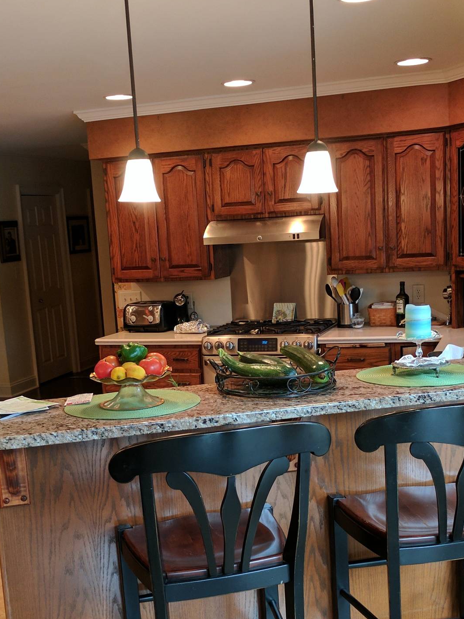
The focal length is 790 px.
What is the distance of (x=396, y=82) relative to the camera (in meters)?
5.01

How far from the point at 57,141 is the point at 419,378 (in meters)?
5.21

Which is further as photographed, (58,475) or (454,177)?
(454,177)

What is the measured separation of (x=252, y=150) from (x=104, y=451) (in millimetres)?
3410

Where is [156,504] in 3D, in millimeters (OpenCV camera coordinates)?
(-223, 575, 2289)

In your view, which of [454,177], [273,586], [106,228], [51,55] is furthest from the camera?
[106,228]

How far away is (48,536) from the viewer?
2254 mm

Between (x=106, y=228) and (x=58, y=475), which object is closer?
(x=58, y=475)

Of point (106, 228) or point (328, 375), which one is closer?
point (328, 375)

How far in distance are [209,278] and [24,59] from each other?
7.20 feet

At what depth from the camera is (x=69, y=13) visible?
3008 mm

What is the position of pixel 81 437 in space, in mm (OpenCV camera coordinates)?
(-407, 348, 2118)

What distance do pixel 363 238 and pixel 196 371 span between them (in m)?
1.40

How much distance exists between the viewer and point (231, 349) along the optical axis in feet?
16.9

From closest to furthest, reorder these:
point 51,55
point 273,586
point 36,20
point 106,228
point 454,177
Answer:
point 273,586 < point 36,20 < point 51,55 < point 454,177 < point 106,228

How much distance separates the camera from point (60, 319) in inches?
348

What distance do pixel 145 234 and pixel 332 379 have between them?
11.1ft

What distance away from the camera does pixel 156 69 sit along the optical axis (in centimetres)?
419

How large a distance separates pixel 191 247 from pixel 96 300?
14.4 feet

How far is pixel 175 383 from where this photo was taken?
2.63m

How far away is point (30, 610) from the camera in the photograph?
225 centimetres

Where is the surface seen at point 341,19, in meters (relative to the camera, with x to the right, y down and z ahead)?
(0.45, -1.19, 3.40)

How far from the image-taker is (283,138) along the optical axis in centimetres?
525
